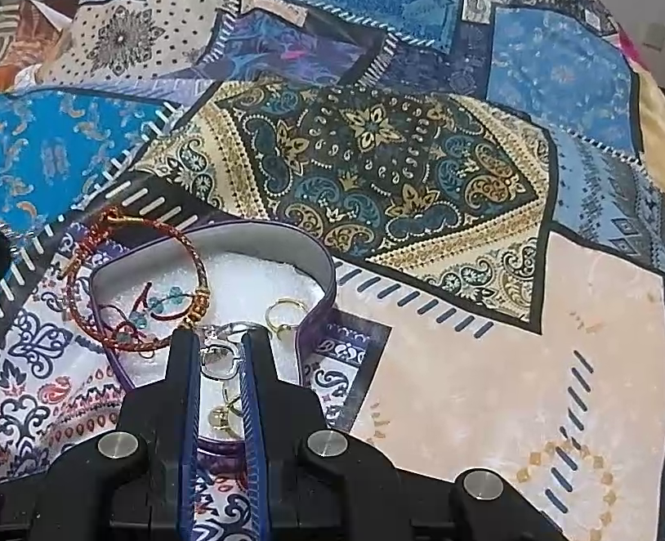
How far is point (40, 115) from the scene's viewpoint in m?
0.302

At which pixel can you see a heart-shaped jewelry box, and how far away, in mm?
(321,267), 212 mm

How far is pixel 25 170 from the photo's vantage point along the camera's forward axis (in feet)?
0.905

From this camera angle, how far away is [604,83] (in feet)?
1.707

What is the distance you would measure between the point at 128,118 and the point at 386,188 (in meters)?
0.172

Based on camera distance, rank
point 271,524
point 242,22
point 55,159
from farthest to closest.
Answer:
point 242,22, point 55,159, point 271,524

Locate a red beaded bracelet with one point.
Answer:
(95,278)

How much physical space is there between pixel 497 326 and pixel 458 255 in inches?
1.80

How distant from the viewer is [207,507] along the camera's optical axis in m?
0.166

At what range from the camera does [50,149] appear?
0.947 ft

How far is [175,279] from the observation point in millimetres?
204

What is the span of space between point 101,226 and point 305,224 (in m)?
0.110

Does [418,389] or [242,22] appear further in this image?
[242,22]

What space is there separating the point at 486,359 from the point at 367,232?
3.60 inches

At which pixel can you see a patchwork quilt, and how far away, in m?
(431, 172), 0.283 m

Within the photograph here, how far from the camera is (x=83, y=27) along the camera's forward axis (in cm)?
54.3

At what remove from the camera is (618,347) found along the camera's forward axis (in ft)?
0.787

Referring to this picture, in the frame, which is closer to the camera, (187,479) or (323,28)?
(187,479)

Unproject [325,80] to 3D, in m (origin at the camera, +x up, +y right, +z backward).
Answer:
(0.147, -0.001, -0.377)

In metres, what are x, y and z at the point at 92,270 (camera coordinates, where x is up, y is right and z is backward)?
(-0.001, -0.098, -0.191)
